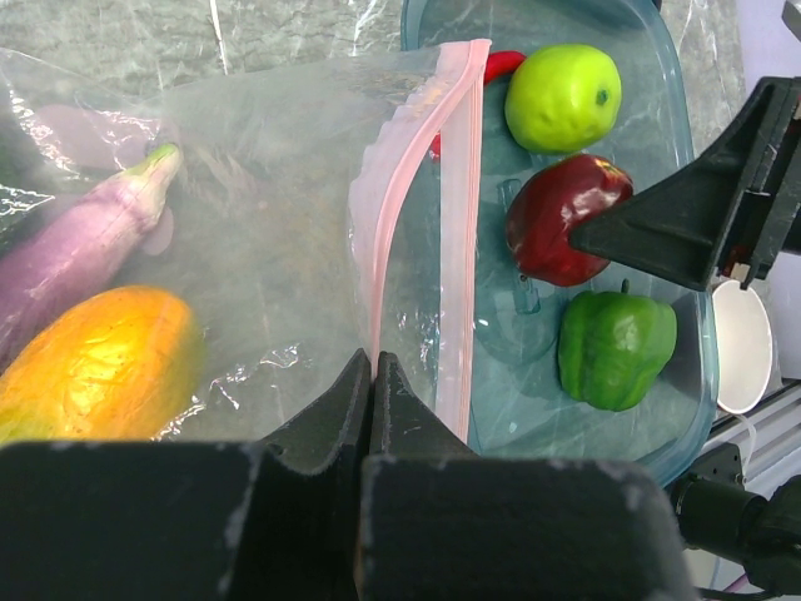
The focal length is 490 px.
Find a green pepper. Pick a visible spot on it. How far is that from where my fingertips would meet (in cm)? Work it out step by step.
Where the fingertips would meet: pixel (379, 362), depth ≈ 14.9 cm
Green pepper: pixel (618, 334), depth ≈ 35.3 cm
Ahead = object depth - fingertip depth = 35.3 - 14.9 = 20.4 cm
Right of the fingertips ≈ 16.5 cm
Down from the fingertips ≈ 0.5 cm
Distance = sqrt(ahead^2 + right^2 + down^2) = sqrt(20.4^2 + 16.5^2 + 0.5^2) = 26.2 cm
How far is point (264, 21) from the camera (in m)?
0.30
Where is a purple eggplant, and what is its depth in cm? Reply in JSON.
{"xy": [68, 263], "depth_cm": 21.3}
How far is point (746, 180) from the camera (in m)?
0.22
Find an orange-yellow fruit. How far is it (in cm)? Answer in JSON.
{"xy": [113, 369], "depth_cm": 18.2}
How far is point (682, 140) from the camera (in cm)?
50.0
